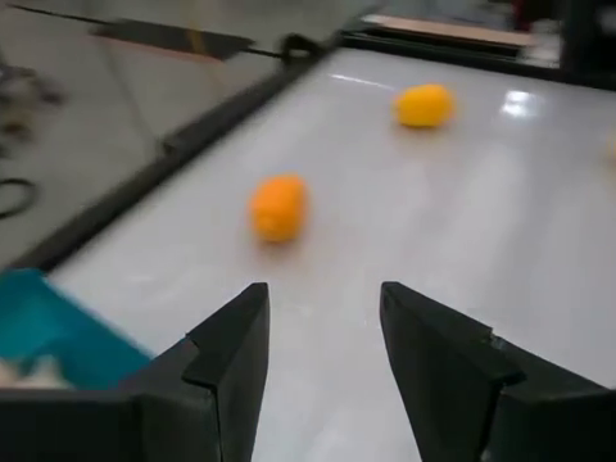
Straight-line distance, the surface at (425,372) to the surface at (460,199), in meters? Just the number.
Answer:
0.369
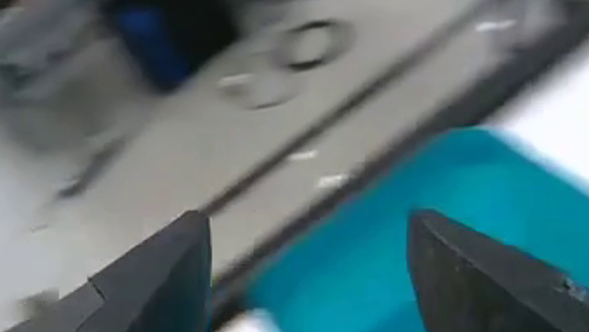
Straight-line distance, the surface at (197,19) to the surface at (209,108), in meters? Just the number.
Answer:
0.419
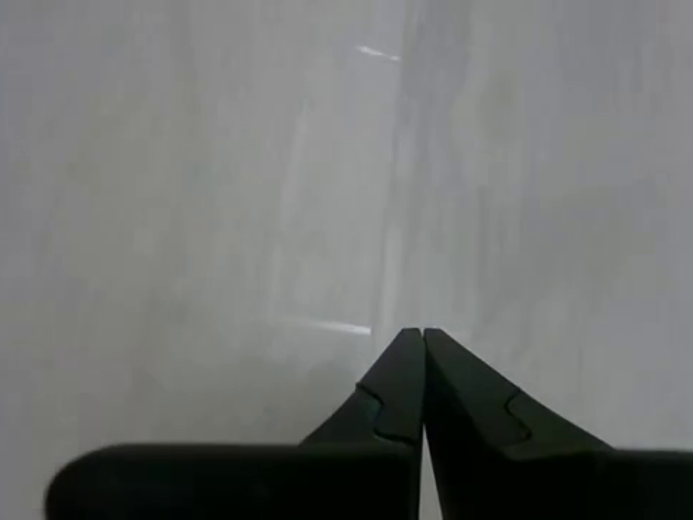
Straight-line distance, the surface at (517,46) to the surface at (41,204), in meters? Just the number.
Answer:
0.192
